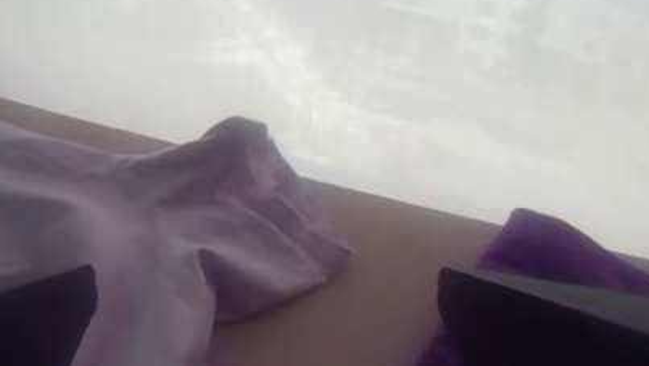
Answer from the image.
- So how far away from us is the spot at column 144, row 320 in this picture? No need to be exact.
- Somewhere near 351 mm.
- So how far away from us is the spot at column 118, row 29 in this picture? No need to be exact.
- Somewhere near 673 mm.
- So how far away from us is the spot at column 292, row 178 in this picture? No need to be exact.
- Somewhere near 469 mm.
- So how far away from us is the spot at column 384, row 305 in this picture? No need to be exact.
- Somewhere near 394 mm.
- So how far away from us is the spot at column 147, row 94 in this picture? No need to be exact.
- Somewhere near 730 mm.
- So how far away from us is the spot at column 487, row 187 in this picture? No need to be exact.
- Somewhere near 709 mm.
- Checking: how far is the spot at column 272, row 253 from my camera right now? No need to be exact.
- Maybe 413 mm.
